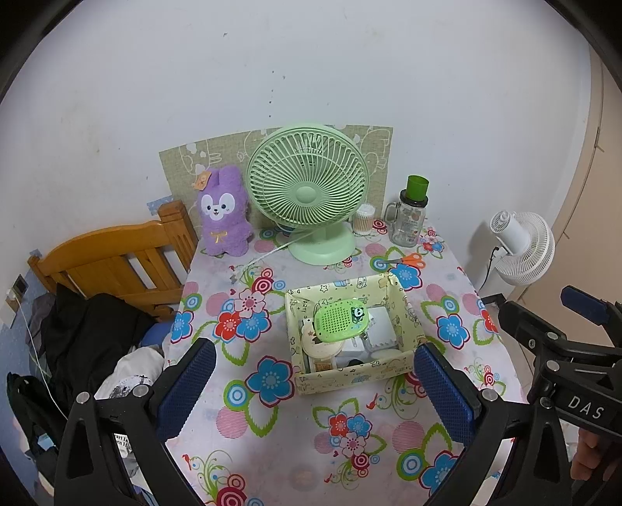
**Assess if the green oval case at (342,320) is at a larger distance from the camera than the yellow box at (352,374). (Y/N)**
Y

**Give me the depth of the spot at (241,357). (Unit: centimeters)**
40.8

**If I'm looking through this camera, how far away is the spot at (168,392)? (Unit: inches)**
2.6

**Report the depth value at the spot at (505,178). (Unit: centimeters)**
62.0

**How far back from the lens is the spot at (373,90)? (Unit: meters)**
0.430

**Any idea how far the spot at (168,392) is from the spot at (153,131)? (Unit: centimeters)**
62.1

